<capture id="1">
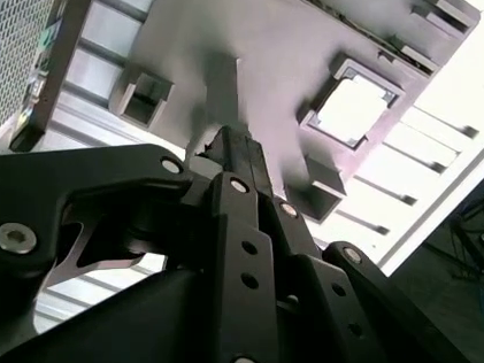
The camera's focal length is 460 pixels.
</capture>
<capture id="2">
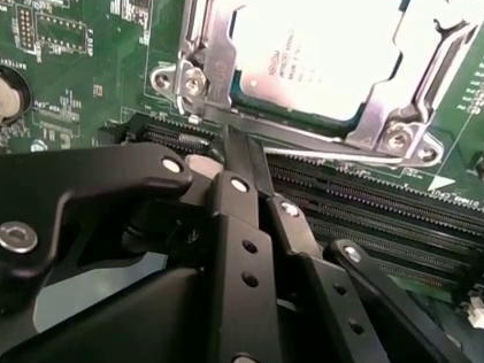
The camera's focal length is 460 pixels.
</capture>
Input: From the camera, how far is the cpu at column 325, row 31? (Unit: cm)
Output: 13.5 cm.
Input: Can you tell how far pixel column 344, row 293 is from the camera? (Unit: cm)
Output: 9.8 cm.
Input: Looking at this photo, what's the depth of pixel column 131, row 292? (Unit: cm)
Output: 7.8 cm.
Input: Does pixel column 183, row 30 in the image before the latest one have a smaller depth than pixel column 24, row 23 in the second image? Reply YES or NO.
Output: NO.
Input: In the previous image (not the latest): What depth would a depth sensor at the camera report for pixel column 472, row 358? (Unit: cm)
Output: 185.0 cm.
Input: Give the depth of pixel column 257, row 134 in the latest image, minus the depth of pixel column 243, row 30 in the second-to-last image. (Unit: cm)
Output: -17.9 cm.
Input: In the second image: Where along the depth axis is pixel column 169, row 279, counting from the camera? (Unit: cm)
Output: 8.5 cm.
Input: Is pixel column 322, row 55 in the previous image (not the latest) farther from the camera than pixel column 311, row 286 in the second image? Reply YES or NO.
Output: YES.
